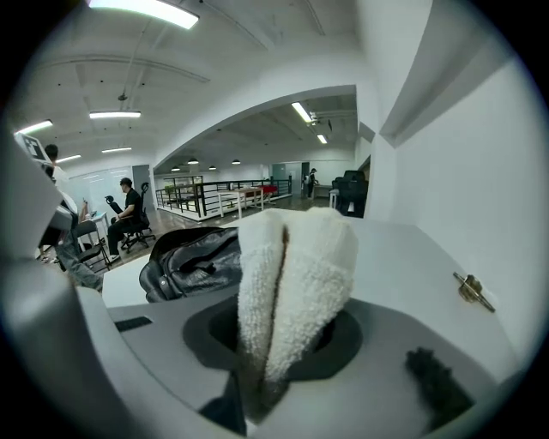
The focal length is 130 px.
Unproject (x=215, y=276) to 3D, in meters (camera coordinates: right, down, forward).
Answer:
(-0.083, 0.076, 0.159)

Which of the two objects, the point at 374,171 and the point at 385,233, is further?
the point at 374,171

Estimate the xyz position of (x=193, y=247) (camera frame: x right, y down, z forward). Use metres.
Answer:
(-0.208, 0.066, 0.287)

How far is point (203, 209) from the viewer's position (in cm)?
340.5

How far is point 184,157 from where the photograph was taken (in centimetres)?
433.8

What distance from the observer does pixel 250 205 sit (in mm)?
4738

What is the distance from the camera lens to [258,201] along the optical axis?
190.13 inches

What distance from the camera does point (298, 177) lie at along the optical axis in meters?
5.21

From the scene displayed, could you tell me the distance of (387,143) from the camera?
2.961ft

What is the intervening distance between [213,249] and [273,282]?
21.5cm

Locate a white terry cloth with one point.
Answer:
(295,266)

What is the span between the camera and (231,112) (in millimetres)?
1783

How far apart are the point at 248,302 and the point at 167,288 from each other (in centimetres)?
17.4

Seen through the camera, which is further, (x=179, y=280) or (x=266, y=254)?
(x=179, y=280)

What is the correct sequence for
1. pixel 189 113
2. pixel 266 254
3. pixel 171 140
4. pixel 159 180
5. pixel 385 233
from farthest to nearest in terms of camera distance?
1. pixel 159 180
2. pixel 171 140
3. pixel 189 113
4. pixel 385 233
5. pixel 266 254

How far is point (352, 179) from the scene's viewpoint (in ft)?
5.87

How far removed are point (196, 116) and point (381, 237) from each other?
3.93m

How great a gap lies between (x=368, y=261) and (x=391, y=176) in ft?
3.89
